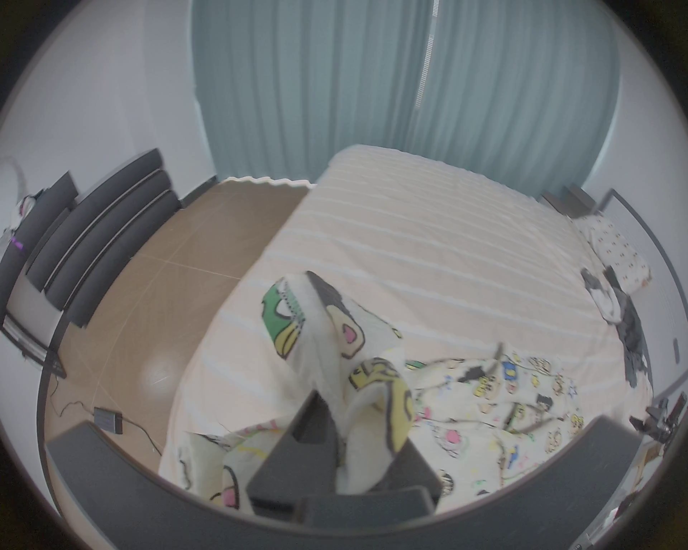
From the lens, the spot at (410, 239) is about 422 mm away.
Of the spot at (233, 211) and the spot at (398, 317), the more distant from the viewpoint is the spot at (233, 211).
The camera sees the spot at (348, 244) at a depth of 396 mm.
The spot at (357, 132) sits 1081 mm from the camera.
